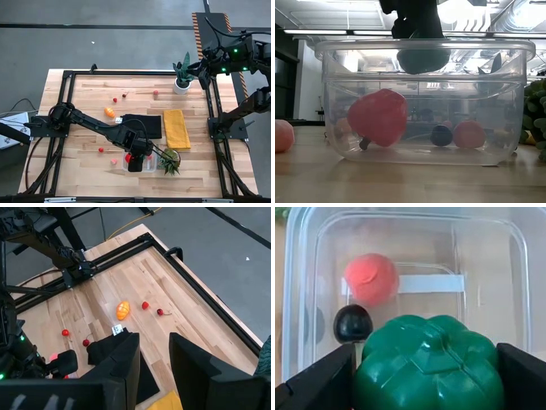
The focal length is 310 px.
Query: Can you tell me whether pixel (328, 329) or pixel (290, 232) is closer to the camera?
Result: pixel (290, 232)
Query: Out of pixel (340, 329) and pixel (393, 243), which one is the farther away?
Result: pixel (393, 243)
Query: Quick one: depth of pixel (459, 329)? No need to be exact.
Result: ~99 mm
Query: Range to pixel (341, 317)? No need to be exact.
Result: ~188 mm
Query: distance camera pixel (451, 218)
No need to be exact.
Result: ~223 mm
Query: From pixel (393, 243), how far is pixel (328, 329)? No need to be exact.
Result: ~74 mm
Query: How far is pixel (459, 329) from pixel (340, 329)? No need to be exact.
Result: ~107 mm
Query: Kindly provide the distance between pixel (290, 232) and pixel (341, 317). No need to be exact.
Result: ~76 mm
